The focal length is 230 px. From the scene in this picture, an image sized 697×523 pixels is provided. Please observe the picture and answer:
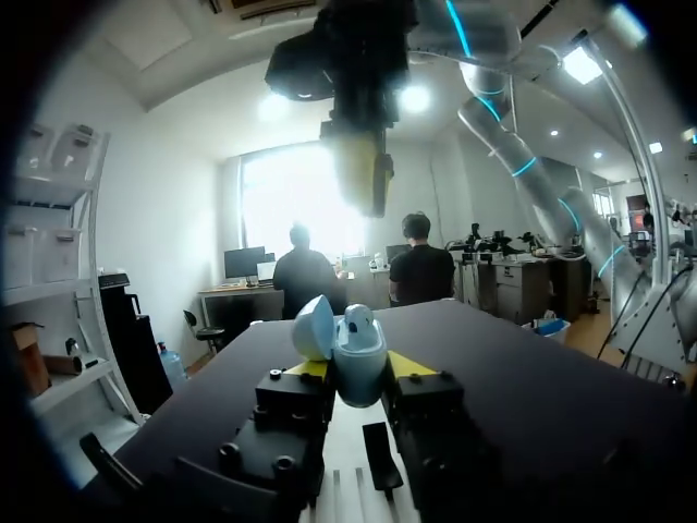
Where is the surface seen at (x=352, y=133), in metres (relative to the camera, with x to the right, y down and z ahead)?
(-0.003, -0.068, 0.104)

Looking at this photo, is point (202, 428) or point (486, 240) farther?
point (486, 240)

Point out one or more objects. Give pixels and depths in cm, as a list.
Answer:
- open case (357, 340): 10.1 cm

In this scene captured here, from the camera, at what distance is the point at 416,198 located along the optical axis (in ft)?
9.39

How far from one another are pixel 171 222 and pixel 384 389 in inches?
97.71

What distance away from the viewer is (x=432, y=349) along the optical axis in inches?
15.47

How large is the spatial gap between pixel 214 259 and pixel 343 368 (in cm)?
292.5

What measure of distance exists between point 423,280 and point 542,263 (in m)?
1.09

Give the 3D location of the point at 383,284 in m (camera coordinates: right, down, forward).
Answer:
(0.270, 0.198, 2.468)

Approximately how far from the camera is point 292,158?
2.71 metres

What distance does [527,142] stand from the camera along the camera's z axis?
239.5 centimetres

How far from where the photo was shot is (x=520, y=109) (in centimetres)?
182.0

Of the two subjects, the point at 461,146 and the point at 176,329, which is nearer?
the point at 176,329

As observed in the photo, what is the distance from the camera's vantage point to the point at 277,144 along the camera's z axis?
2583 mm

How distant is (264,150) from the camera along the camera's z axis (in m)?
2.67

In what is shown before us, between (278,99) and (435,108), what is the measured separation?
174.9cm

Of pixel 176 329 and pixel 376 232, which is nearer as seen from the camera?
pixel 176 329

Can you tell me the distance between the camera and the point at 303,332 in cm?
9.5
